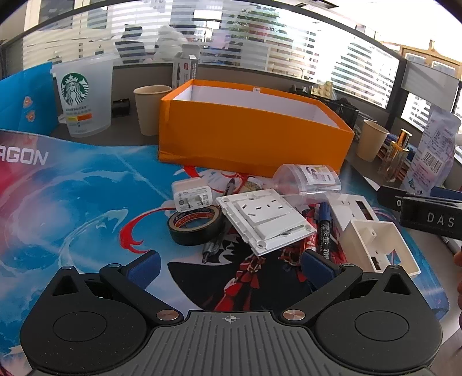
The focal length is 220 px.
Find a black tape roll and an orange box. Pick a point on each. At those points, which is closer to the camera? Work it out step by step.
Black tape roll: pixel (198, 235), depth ≈ 19.6 cm
Orange box: pixel (212, 124), depth ≈ 27.8 cm
Compare the depths: 19.6 < 27.8
Answer: black tape roll
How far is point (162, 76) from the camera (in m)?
0.492
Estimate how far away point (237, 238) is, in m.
0.231
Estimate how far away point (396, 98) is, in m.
0.532
